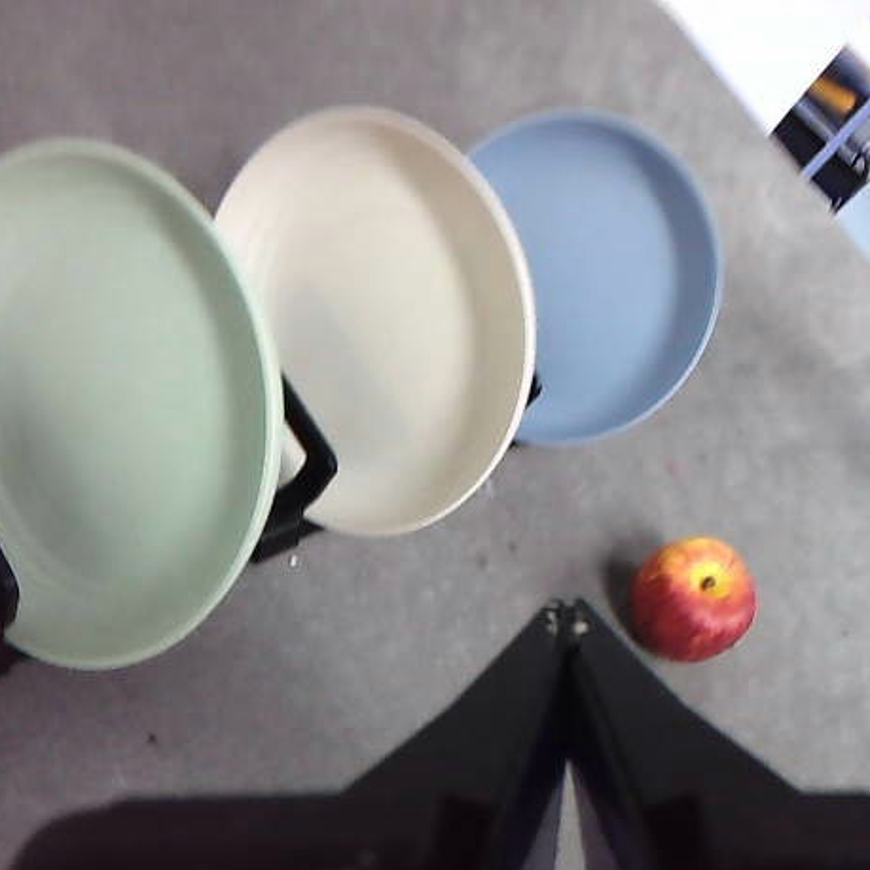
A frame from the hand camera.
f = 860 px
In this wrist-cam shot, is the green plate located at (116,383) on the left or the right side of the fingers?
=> That's left.
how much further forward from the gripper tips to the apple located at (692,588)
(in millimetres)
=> It's 321 millimetres.
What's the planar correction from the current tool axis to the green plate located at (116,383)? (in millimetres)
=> You'd move 181 millimetres to the left and 23 millimetres down.
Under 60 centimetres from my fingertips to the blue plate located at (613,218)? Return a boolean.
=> true
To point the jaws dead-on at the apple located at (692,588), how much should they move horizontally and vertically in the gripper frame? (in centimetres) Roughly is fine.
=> The sideways and vertical offset from the gripper's axis to the apple located at (692,588) is 7 centimetres to the right and 17 centimetres down.
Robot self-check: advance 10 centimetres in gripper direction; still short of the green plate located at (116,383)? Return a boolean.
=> true
